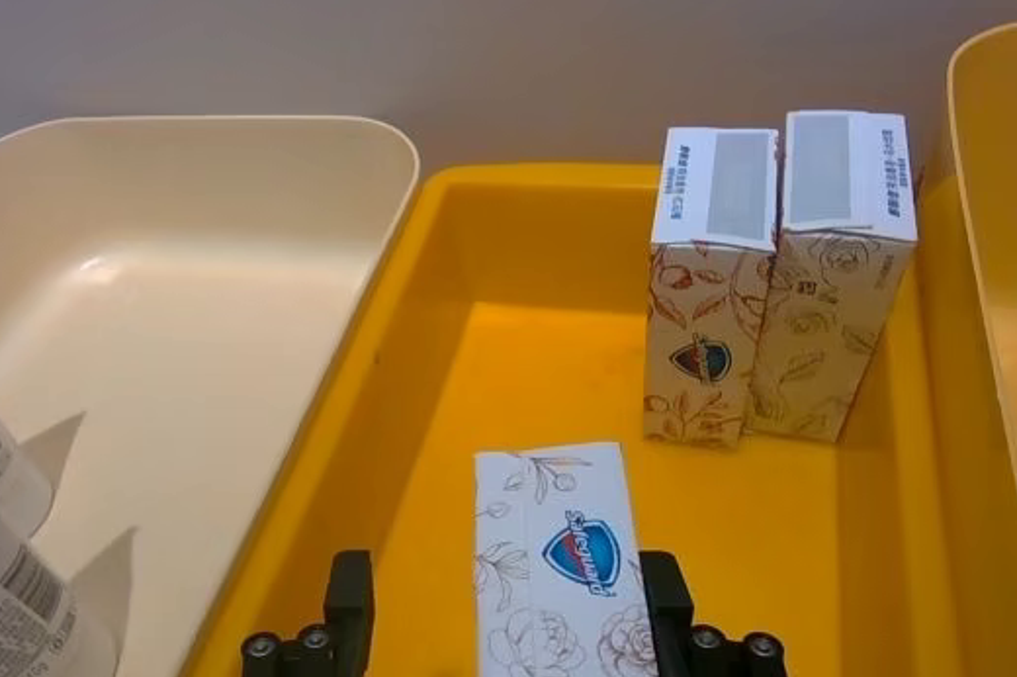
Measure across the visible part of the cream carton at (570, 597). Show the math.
Physical span ≈ 3.3 cm
Endpoints: (475, 602), (641, 594)
Span in pixels = √((641 - 475)² + (602 - 594)²) = 166 px
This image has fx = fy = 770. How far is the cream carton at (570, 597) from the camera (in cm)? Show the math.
Distance = focal length × physical span / span in pixels = 770 × 3.3 / 166 = 15.3 cm
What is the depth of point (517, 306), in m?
0.36
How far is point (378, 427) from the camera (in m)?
0.27
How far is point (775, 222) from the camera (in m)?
0.22
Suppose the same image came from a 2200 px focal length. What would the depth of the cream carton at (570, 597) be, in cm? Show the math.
Distance = focal length × physical span / span in pixels = 2200 × 3.3 / 166 = 43.7 cm
